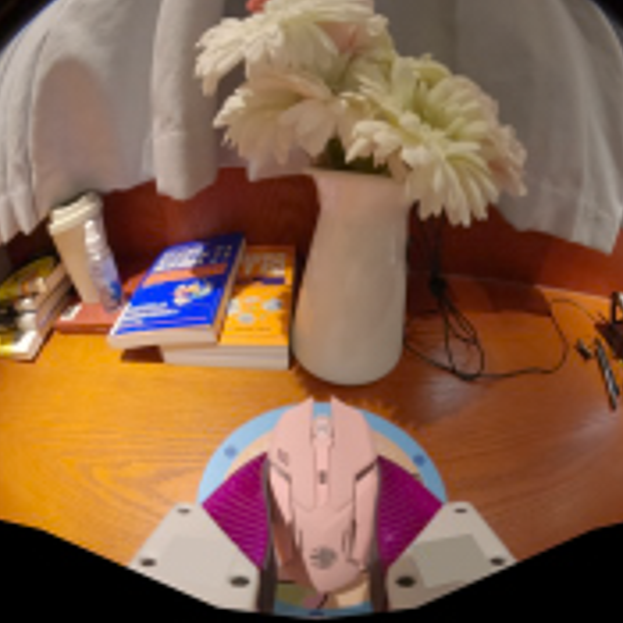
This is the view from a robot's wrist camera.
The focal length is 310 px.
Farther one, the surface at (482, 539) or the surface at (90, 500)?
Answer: Given the surface at (482, 539) and the surface at (90, 500), the farther one from the lens is the surface at (90, 500).
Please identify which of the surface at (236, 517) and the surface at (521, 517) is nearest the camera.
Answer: Between the surface at (236, 517) and the surface at (521, 517), the one that comes first in depth is the surface at (236, 517).
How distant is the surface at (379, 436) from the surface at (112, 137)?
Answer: The straight-line distance between the surface at (112, 137) and the surface at (379, 436) is 47.5 centimeters.
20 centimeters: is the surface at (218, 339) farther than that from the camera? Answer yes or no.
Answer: yes
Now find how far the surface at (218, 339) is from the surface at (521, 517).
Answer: Measured point to point, the surface at (521, 517) and the surface at (218, 339) are 37.0 centimeters apart.
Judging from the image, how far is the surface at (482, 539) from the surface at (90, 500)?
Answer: As the crow flies, the surface at (482, 539) to the surface at (90, 500) is 32.3 centimeters.
